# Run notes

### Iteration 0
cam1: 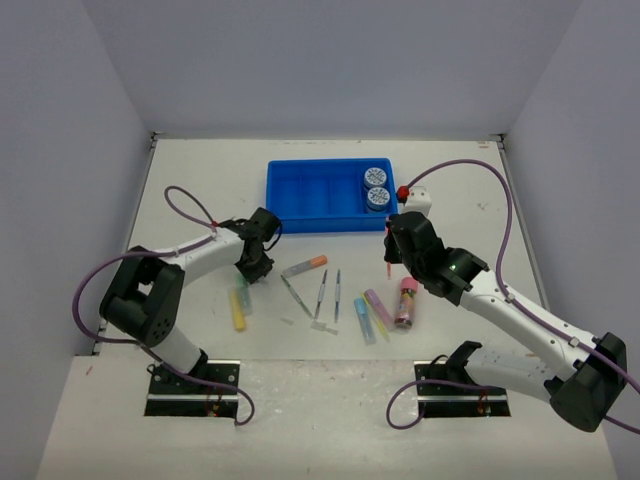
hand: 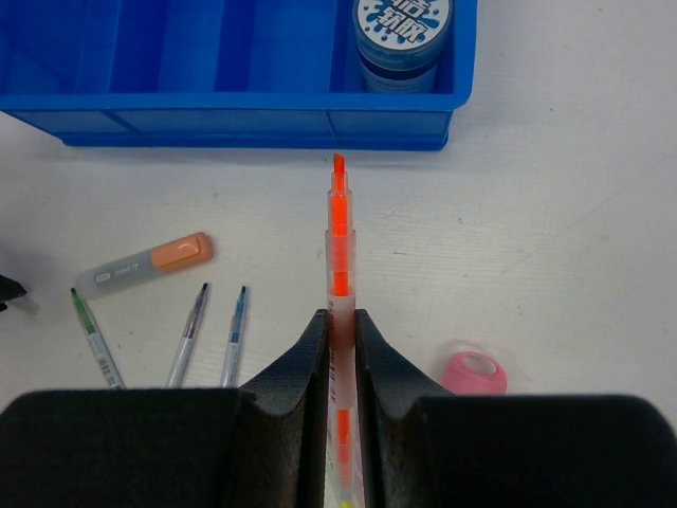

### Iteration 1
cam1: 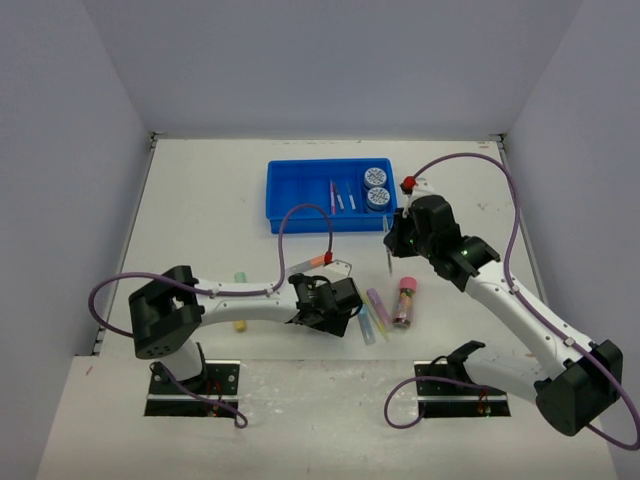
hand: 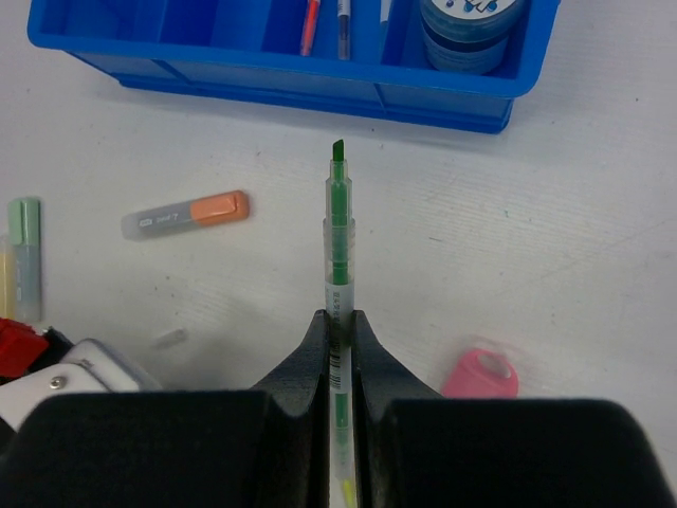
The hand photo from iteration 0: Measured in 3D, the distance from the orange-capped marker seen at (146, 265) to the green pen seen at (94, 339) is 78mm.
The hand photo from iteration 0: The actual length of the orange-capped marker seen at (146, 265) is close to 123mm.
